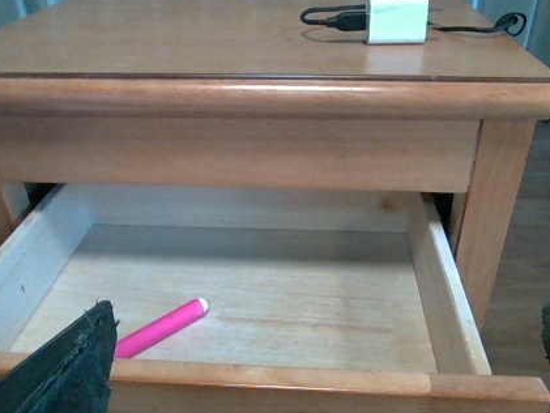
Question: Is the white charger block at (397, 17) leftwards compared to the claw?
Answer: No

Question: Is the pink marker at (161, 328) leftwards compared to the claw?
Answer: Yes

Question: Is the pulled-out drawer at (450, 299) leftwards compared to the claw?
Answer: No

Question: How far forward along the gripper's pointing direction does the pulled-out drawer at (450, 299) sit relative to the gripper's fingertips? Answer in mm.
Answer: 195mm

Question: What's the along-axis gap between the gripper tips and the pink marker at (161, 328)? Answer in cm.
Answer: 22.7cm

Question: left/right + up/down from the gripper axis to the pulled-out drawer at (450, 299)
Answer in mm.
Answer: Right 108mm / down 166mm

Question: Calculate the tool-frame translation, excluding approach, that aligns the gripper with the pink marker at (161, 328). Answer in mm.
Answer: Left 101mm / down 225mm

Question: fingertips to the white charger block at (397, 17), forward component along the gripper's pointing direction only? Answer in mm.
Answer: 345mm

